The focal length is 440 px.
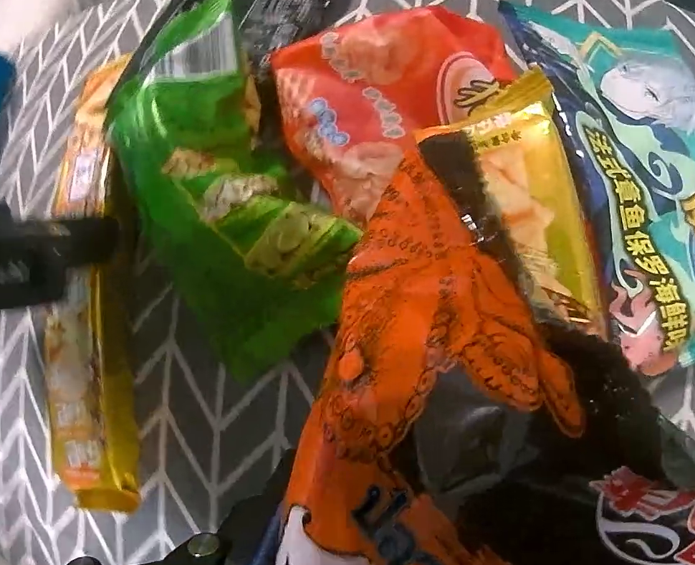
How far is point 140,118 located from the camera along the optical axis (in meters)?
0.128

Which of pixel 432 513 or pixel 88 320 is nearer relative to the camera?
pixel 432 513

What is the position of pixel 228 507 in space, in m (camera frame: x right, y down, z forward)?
(-0.053, 0.091, 0.164)

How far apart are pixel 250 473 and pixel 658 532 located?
15.1 cm

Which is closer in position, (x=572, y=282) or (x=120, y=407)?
(x=572, y=282)

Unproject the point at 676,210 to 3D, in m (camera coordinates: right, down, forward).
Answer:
(0.115, -0.031, 0.125)

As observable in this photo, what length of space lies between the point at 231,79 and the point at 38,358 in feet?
0.581

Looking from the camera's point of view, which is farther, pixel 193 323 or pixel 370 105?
pixel 193 323

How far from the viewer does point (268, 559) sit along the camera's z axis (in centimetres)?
6.8

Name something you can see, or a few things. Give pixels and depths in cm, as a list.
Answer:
- orange-and-black snack bag (438, 430): 6.3 cm
- teal seafood-snack bag (660, 172): 12.9 cm
- red-orange bag (381, 100): 14.9 cm

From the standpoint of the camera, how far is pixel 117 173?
17.3 centimetres

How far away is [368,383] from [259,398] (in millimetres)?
112

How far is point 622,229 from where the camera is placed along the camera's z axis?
0.403ft

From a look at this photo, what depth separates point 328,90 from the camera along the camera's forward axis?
0.501 ft

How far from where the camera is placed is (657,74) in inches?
5.63

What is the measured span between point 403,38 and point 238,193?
0.077 metres

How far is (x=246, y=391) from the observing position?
171 mm

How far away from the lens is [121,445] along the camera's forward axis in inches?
6.13
